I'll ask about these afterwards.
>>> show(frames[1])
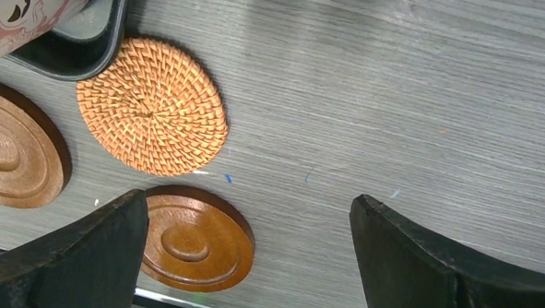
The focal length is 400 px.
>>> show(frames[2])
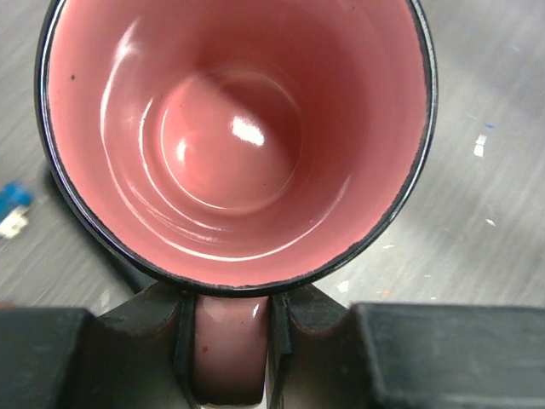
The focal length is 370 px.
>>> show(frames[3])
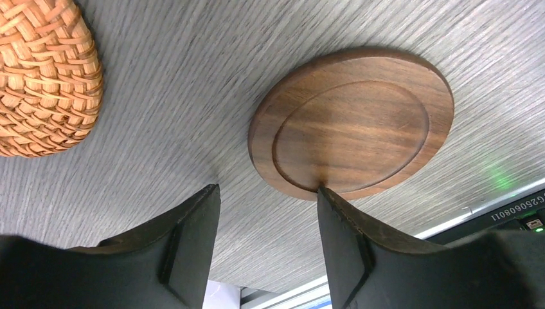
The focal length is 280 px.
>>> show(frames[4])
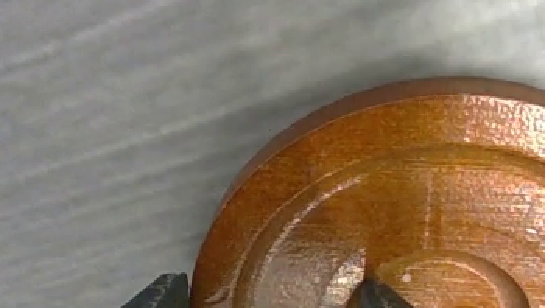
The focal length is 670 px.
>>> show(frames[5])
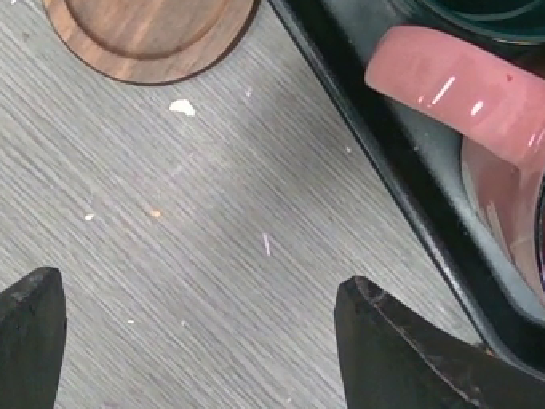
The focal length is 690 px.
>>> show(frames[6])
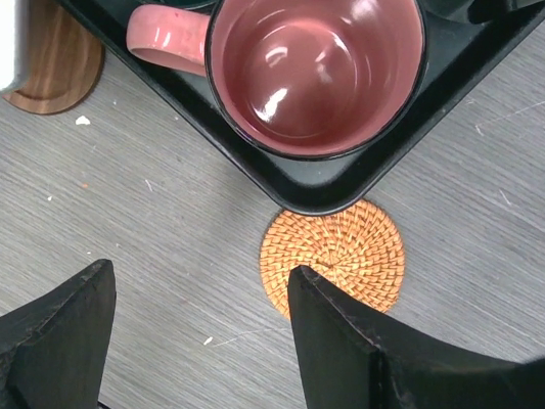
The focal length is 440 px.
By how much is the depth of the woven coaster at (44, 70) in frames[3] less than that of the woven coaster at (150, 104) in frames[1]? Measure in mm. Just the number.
156
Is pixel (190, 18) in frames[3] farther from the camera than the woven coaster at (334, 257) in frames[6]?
no
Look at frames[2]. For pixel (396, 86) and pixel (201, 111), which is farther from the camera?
pixel (201, 111)
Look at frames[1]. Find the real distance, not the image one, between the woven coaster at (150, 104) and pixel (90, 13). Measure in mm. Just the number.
63
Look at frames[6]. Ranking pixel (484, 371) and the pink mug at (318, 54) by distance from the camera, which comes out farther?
pink mug at (318, 54)
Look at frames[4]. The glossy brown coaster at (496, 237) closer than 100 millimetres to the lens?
no
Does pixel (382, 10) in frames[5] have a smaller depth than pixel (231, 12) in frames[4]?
no
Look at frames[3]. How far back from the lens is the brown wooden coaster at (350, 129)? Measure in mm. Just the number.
121
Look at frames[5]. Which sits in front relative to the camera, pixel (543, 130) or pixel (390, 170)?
pixel (543, 130)
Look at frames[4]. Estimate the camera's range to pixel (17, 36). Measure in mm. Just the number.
139
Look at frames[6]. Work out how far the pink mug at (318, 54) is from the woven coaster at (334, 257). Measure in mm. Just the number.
133
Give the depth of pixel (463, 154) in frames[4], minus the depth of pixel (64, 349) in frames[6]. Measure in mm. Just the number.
37
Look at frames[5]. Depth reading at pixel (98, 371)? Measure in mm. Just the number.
309
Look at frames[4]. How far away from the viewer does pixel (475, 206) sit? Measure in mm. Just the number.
131
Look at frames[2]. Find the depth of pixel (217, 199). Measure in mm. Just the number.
135
